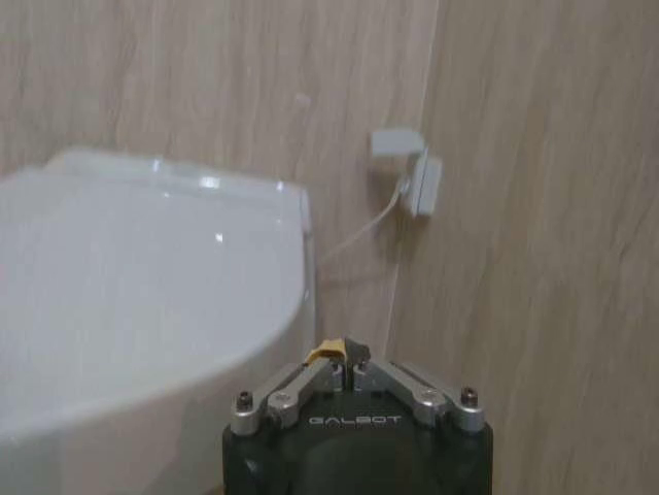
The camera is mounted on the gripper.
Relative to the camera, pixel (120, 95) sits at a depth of 66.3cm.
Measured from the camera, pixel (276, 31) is 68.5cm away.
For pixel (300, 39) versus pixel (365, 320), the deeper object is pixel (365, 320).
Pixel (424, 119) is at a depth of 75.2cm.
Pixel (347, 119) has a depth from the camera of 73.3cm.
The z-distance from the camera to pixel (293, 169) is 73.8cm.
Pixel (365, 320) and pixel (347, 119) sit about 37.5cm from each other.
